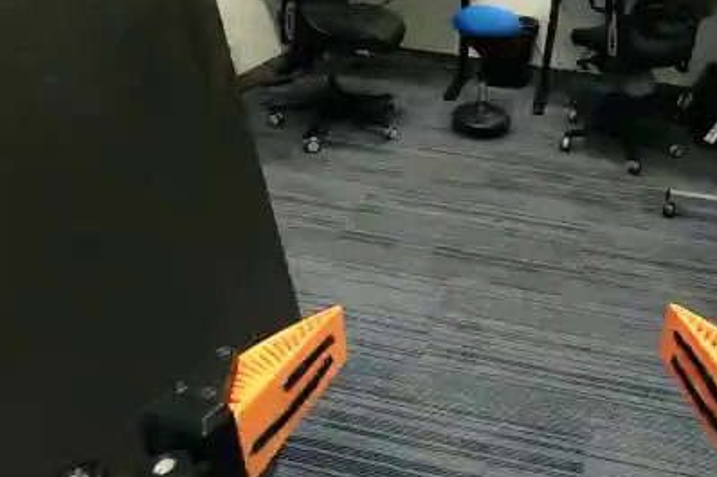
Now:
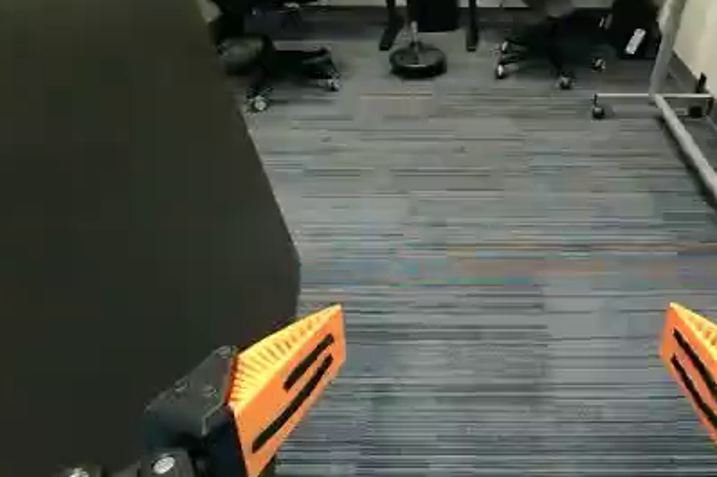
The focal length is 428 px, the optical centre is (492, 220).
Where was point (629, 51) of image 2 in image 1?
[709, 140]
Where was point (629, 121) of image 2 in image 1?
[703, 225]
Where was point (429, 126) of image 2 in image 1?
[481, 197]
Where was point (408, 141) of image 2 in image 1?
[455, 211]
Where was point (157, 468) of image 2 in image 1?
on the gripper
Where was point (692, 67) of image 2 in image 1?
out of view
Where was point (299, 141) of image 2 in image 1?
[343, 193]
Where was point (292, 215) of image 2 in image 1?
[316, 284]
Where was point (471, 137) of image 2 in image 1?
[523, 218]
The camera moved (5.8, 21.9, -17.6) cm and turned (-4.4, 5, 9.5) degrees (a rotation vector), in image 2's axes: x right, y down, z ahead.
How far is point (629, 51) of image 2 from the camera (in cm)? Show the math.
Same point in image 1: (709, 140)
Lens distortion: small
With the camera's turn undone = (709, 140) rotated by (4.4, -5, -9.5) degrees = (650, 78)
Parallax in y = 78 − 51 = 27 px
Pixels from centre = 78 − 220 = -142 px
Depth = (focal length × move down − pixels from centre × move ahead) ÷ parallax = (428 × 21.9 − (-142) × (-17.6)) ÷ 27 = (9373.2 − 2499.2) ÷ 27 = 6874 ÷ 27 = 254.6 cm
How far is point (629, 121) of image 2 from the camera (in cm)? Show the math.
Same point in image 1: (703, 225)
Lens distortion: small
With the camera's turn undone = (703, 225) rotated by (4.4, -5, -9.5) degrees = (655, 162)
Parallax in y = 162 − 121 = 41 px
Pixels from centre = 162 − 220 = -58 px
Depth = (focal length × move down − pixels from centre × move ahead) ÷ parallax = (428 × 21.9 − (-58) × (-17.6)) ÷ 41 = (9373.2 − 1020.8) ÷ 41 = 8352.4 ÷ 41 = 203.7 cm
